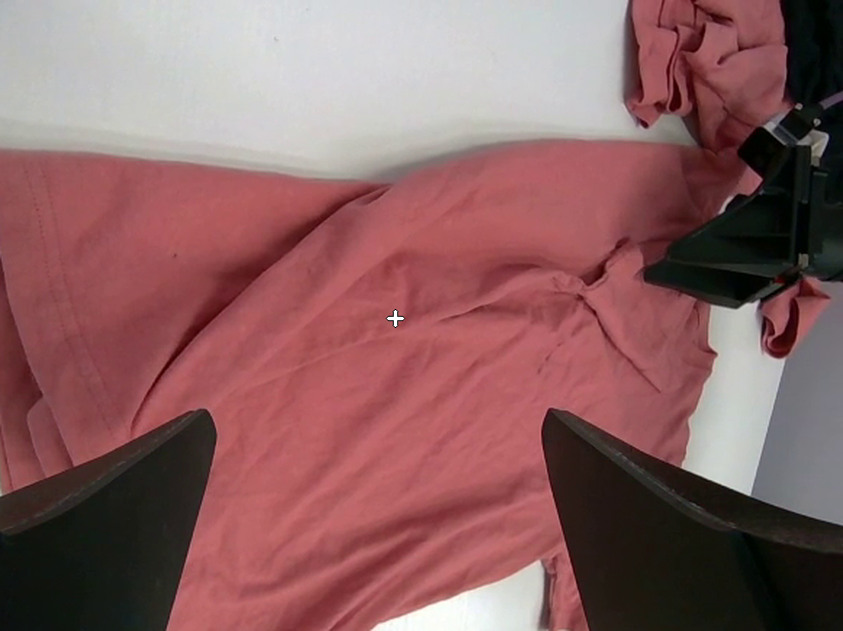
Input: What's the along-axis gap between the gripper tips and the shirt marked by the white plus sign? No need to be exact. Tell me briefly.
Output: Roughly 0.16 m.
